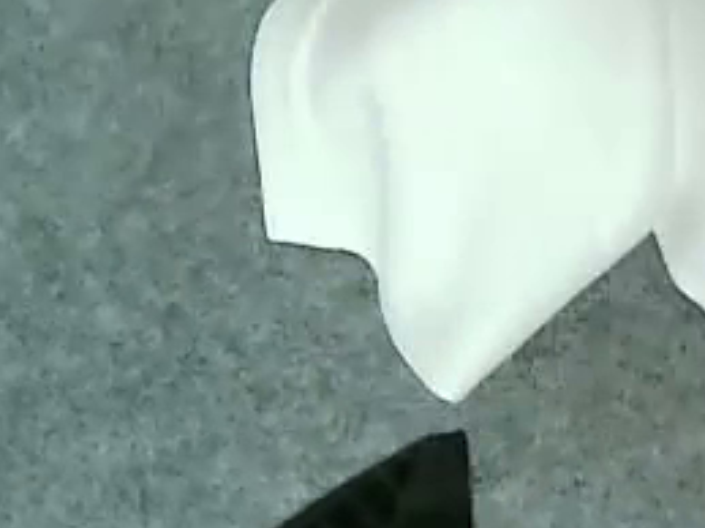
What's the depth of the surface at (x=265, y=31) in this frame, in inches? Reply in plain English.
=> Seen from the camera, the surface at (x=265, y=31) lies at a depth of 10.1 inches.
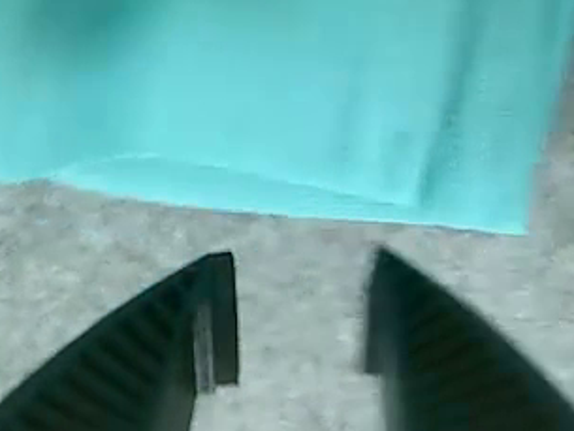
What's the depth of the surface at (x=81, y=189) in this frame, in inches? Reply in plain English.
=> Seen from the camera, the surface at (x=81, y=189) lies at a depth of 7.5 inches.
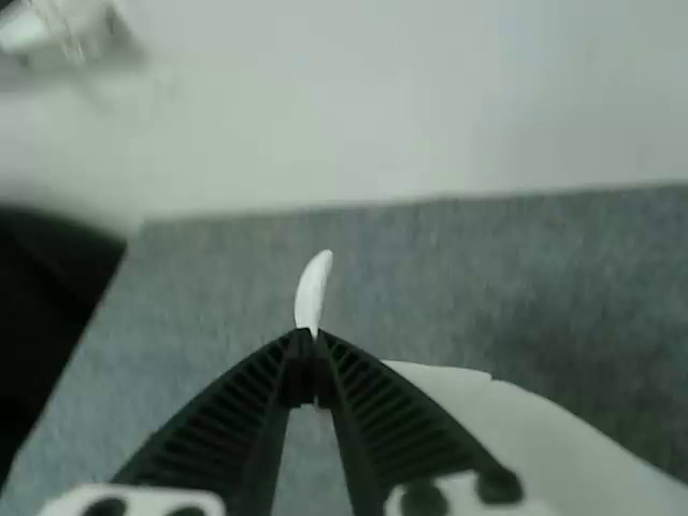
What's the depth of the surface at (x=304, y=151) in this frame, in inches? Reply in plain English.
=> Seen from the camera, the surface at (x=304, y=151) lies at a depth of 18.7 inches.
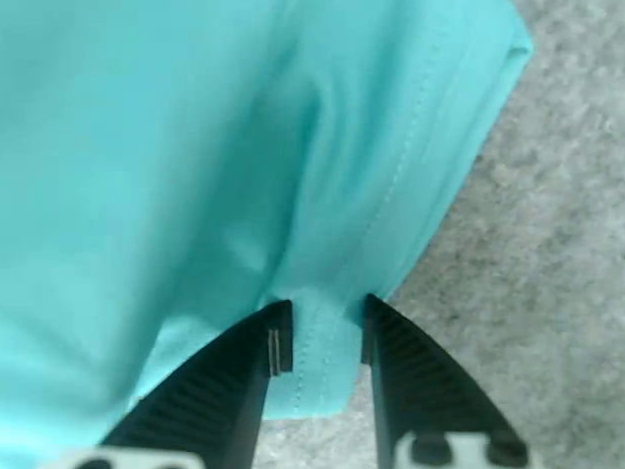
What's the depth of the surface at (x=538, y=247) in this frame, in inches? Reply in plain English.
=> Seen from the camera, the surface at (x=538, y=247) lies at a depth of 4.9 inches.
